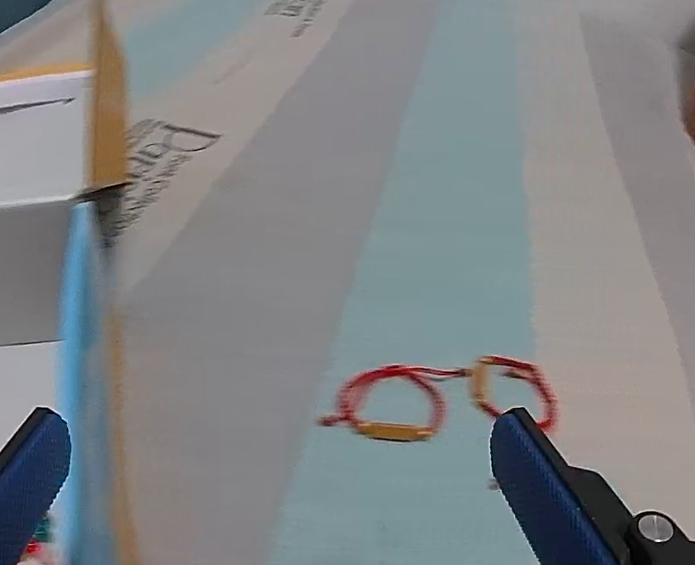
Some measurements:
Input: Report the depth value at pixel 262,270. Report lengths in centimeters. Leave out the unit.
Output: 39.5
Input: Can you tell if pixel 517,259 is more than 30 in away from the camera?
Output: No.
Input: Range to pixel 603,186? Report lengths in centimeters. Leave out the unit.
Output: 56.4
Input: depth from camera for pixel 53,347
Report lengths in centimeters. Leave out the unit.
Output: 31.4
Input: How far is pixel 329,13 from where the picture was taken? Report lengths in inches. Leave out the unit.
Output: 31.4
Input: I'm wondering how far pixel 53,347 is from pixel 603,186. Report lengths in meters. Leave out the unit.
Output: 0.585
